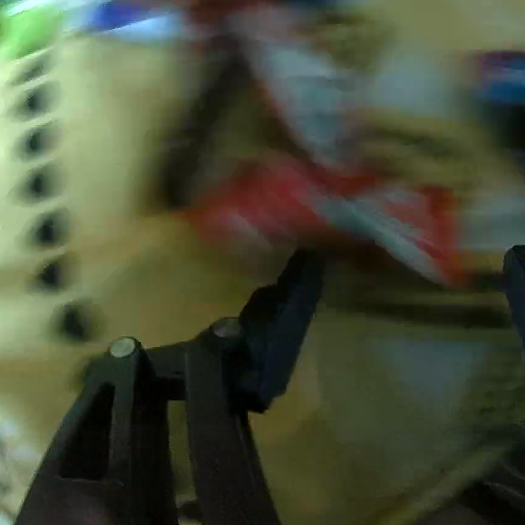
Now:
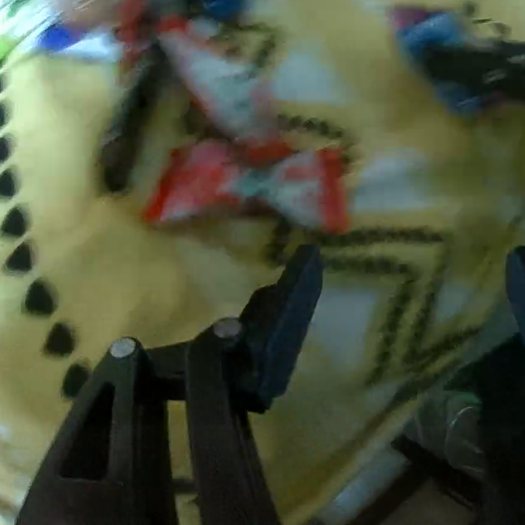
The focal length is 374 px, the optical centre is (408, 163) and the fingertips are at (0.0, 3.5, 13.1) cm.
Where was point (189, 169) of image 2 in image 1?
[260, 185]
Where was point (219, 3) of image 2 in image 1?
out of view
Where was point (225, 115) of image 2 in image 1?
[307, 124]
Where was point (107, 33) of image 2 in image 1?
[170, 15]
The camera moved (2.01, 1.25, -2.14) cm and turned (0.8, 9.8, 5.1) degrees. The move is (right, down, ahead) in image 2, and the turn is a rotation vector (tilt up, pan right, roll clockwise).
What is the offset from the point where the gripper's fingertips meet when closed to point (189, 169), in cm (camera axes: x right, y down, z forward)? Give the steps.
Same point in image 1: (260, 185)
Lens distortion: large, but it has little effect on this depth
With the camera's turn undone = (260, 185) rotated by (-0.8, -9.8, -5.1) degrees = (183, 210)
Parallax in y = 210 - 169 = 41 px
Pixels from centre = 210 - 163 = 47 px
Depth = (focal length * move down - pixels from centre * move ahead) / parallax = (374 * 1.25 - 47 * (-2.14)) / 41 = (467.5 - (-100.58)) / 41 = 568.08 / 41 = 13.9 cm
Right of the camera: about -9.2 cm
Down from the camera: about 0.2 cm
Offset = (right, down, depth) - fingertips = (-9.2, 0.2, 13.9) - (0.0, 3.5, 13.1) = (-9.2, -3.3, 0.8) cm
Between the fingers? no
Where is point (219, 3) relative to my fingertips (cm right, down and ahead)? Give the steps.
Same point in image 1: out of view, so can't triangulate
Depth by eye: about 16.2 cm
Right of the camera: about -9.7 cm
Down from the camera: about -8.2 cm
Offset = (right, down, depth) - fingertips = (-9.7, -8.2, 16.2) - (0.0, 3.5, 13.1) = (-9.7, -11.7, 3.1) cm
Between the fingers? no
